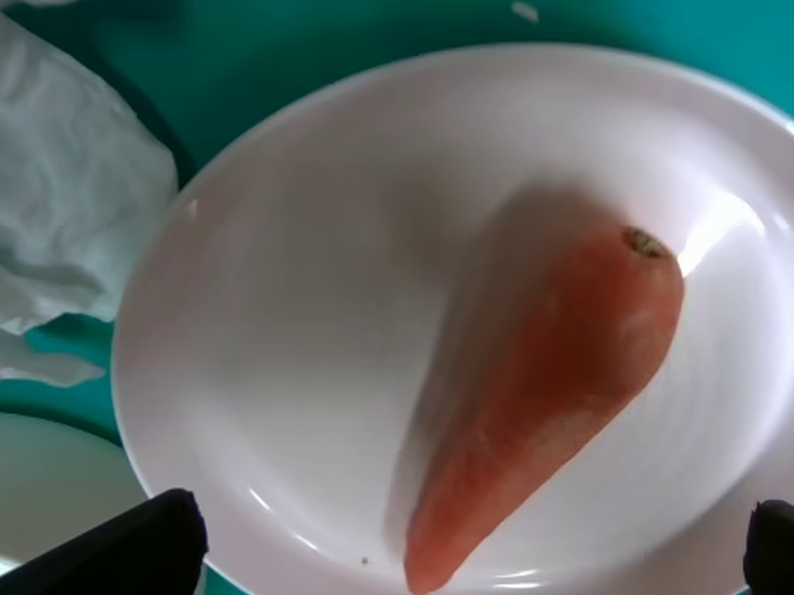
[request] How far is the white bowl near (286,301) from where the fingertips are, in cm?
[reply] Estimated at 7.3 cm.
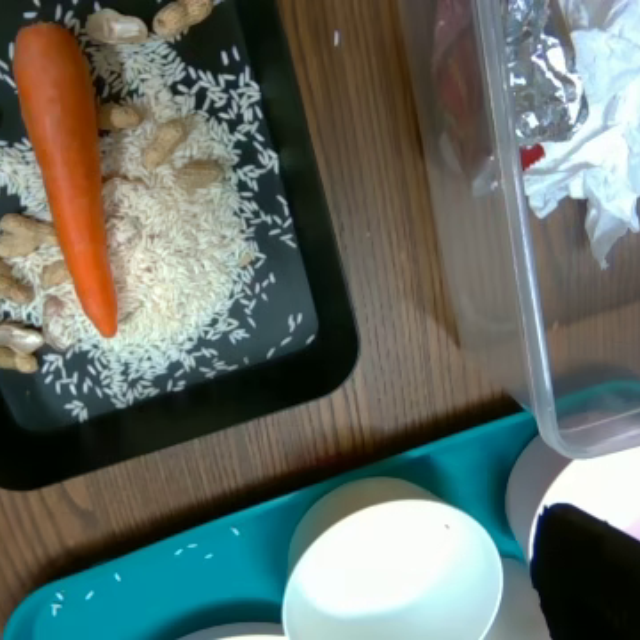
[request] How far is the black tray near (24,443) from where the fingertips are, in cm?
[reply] Estimated at 23.0 cm.
